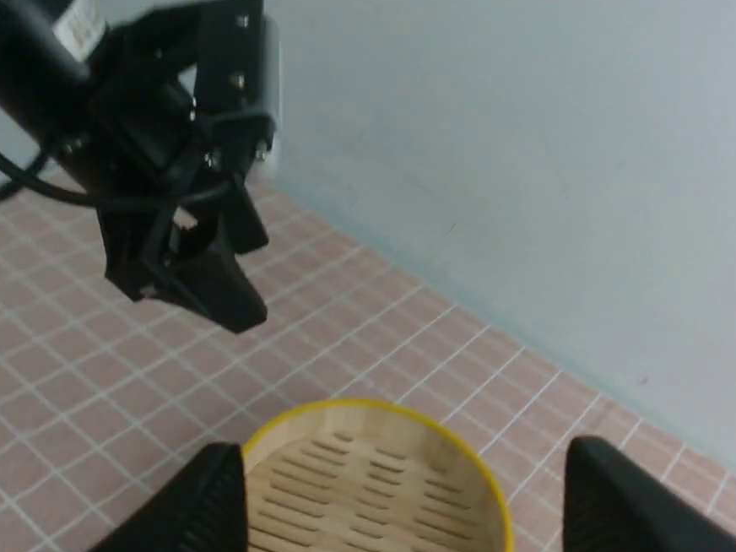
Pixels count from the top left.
<question>Guess how far pixel (542, 479) is from the lens. Answer in centimeters.</question>
<answer>It's about 72.5 centimeters away.</answer>
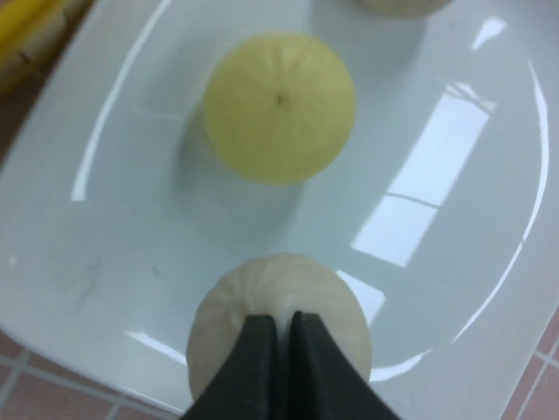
<question>Guess how far pixel (222, 205) is from the lens. Answer in centimeters.</question>
<answer>It's about 19.6 centimeters away.</answer>
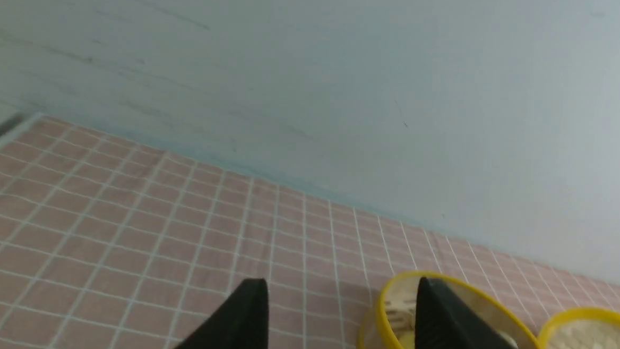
<question>Guess how far pixel (350, 187) is from the lens. Answer in centimeters.</question>
<answer>It's about 84.4 centimeters away.</answer>
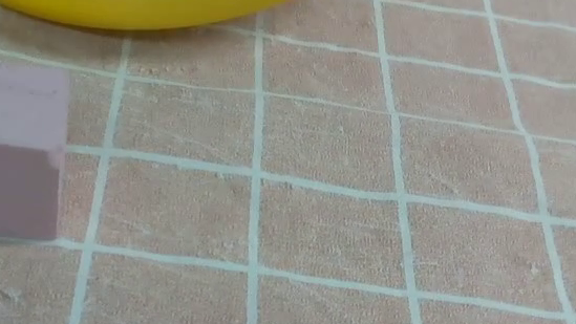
<question>Guess how far pixel (353, 49) is from the lens. Answer in centimeters.</question>
<answer>It's about 36.9 centimeters away.</answer>
